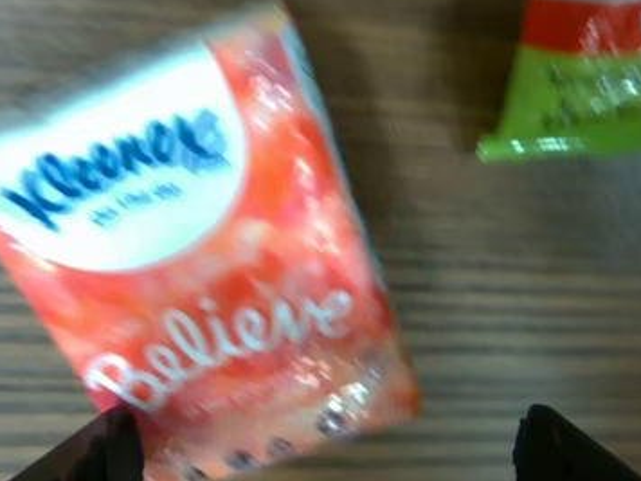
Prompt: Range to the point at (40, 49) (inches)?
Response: 3.9 in

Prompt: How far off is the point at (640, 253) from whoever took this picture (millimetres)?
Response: 129 mm

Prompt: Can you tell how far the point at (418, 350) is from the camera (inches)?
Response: 5.3 in

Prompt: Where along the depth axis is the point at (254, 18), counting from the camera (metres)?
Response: 0.078 m

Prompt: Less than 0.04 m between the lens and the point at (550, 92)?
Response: Nope

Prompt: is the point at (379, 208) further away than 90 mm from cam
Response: Yep

